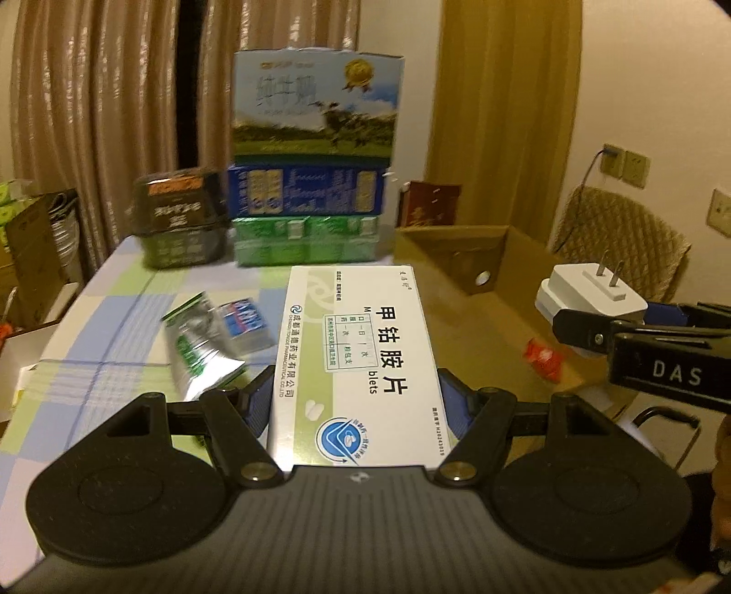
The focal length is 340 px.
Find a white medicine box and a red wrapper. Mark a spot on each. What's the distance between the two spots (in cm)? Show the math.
White medicine box: pixel (359, 361), depth ≈ 14.1 cm
Red wrapper: pixel (544, 359), depth ≈ 39.9 cm
Gap in the image plane ≈ 25.4 cm
Depth gap = 39.9 − 14.1 = 25.8 cm
Distance = √(gap in the image plane² + depth gap²) = √(25.4² + 25.8²) = 36.2 cm
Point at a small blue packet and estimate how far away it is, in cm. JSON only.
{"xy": [245, 322], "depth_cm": 42.3}
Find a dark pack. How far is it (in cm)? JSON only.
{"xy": [181, 224], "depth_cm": 53.3}
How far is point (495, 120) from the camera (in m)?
0.765
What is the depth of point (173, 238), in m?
0.543
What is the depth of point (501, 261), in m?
0.555
